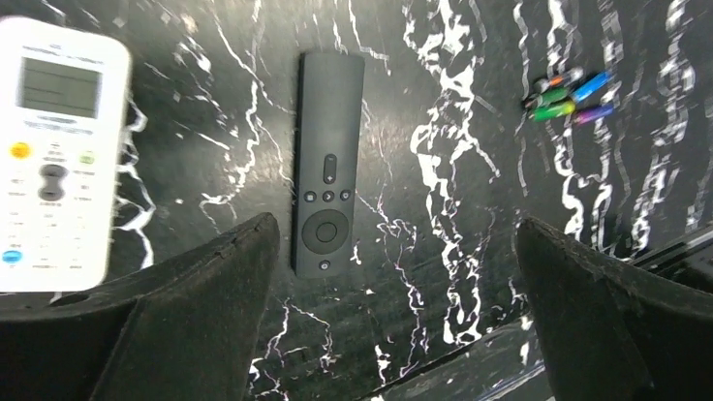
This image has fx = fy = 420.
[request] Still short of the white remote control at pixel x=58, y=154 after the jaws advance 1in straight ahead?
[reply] yes
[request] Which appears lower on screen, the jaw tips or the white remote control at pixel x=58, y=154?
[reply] In the picture, the jaw tips appear lower than the white remote control at pixel x=58, y=154.
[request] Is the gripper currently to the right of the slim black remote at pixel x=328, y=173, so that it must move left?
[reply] yes
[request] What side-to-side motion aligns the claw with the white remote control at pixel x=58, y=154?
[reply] Just about 16.1cm to the left.
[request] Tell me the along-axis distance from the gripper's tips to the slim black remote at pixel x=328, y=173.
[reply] Looks like 8.9cm.
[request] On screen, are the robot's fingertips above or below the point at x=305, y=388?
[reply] In the photo, the robot's fingertips are above the point at x=305, y=388.
